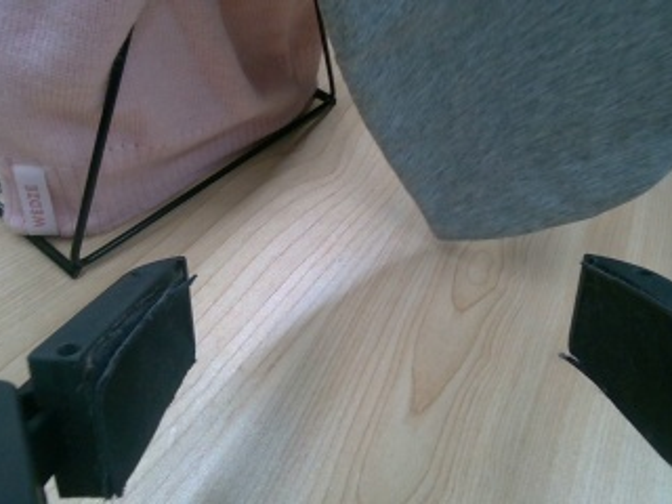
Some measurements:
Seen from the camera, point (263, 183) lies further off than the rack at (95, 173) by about 7.6 centimetres.
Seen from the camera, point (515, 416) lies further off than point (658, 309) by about 11.2 centimetres.
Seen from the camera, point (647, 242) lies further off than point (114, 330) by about 20.1 centimetres.
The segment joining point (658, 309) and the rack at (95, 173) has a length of 17.1 centimetres.
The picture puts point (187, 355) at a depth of 9.1 centimetres.
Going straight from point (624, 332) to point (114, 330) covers 8.2 centimetres.
